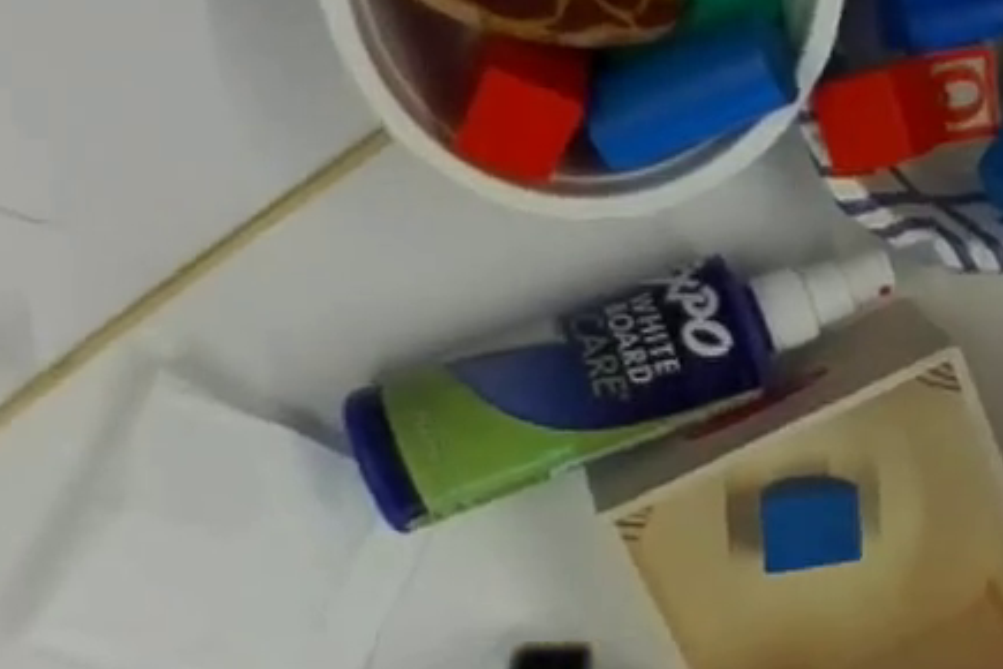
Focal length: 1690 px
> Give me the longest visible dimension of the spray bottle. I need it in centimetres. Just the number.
19.0
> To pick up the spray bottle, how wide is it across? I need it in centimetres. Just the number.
5.0
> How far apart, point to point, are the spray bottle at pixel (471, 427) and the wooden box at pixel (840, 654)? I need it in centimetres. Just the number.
19.0
